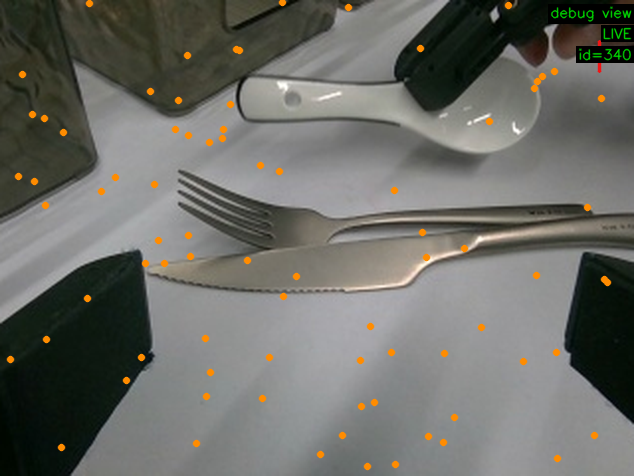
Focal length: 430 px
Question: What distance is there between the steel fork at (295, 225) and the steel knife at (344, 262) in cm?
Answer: 2.5 centimetres

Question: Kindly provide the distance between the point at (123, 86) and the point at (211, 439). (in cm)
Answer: 17.4 centimetres

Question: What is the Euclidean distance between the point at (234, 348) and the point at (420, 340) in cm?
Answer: 6.6 centimetres

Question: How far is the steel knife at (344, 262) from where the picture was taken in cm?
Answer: 17.0 centimetres

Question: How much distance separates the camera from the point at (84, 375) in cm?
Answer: 6.3 centimetres

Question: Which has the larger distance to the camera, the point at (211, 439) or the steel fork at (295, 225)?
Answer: the steel fork at (295, 225)

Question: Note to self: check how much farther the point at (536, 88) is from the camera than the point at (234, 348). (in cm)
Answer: 6.0 centimetres

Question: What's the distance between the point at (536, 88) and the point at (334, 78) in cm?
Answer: 10.9 centimetres

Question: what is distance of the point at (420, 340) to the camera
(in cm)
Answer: 15.6 centimetres

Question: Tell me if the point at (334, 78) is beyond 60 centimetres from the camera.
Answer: no

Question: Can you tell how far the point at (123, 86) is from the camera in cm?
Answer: 21.4 centimetres

